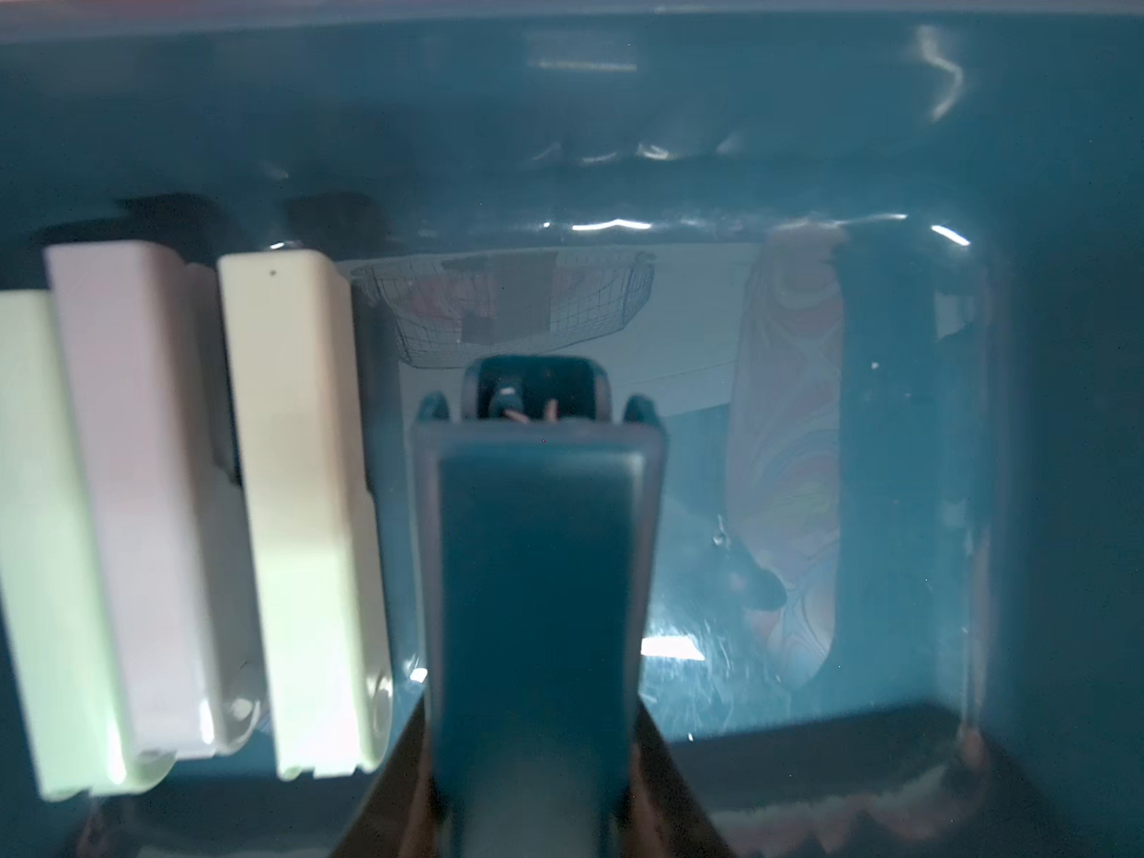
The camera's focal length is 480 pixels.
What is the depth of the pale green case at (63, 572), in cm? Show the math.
Actual size ≈ 13.8 cm
Opposite edges: (4, 291), (109, 791)
Size in pixels = √((109 − 4)² + (791 − 291)²) = 511 px
Distance = focal length × actual size / size in pixels = 480 × 13.8 / 511 = 13.0 cm
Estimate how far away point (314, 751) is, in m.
0.141
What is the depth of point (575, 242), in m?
0.160
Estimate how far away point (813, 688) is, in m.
0.179
